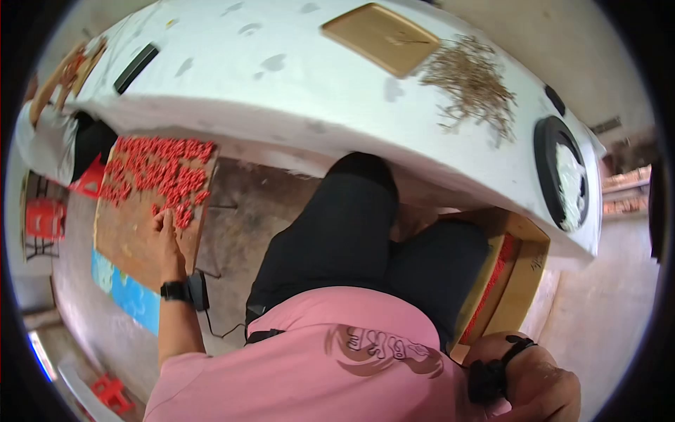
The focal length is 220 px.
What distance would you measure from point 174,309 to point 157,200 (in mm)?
357

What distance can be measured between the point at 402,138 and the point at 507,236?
0.636 metres

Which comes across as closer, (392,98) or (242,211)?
(392,98)

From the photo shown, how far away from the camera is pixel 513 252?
56.4 centimetres

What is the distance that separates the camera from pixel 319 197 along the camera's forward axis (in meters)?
0.442

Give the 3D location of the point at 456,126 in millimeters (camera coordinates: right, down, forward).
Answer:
(197, -135, 294)

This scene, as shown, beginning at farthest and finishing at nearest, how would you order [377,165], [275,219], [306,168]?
[275,219], [306,168], [377,165]

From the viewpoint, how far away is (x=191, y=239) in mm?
455

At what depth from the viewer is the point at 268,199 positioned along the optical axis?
3.134ft

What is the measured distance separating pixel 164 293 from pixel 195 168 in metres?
0.324

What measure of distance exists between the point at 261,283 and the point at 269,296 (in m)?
0.054

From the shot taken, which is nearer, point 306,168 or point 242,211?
point 306,168

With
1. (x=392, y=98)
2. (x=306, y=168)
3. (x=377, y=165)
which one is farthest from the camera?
(x=306, y=168)

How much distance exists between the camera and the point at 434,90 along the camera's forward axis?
11.96 inches

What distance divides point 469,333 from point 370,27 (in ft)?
3.150

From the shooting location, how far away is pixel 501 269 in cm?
60.0

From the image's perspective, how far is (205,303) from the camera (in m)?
0.312

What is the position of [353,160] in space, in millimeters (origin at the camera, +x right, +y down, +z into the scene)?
(41, -107, 463)

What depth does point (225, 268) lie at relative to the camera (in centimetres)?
93.0

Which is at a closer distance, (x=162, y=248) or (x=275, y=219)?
(x=162, y=248)

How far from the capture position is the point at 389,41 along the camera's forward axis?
0.311m

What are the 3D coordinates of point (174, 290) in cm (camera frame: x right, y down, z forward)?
(-27.8, 14.0, 27.9)

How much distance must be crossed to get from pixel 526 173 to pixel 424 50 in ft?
1.041
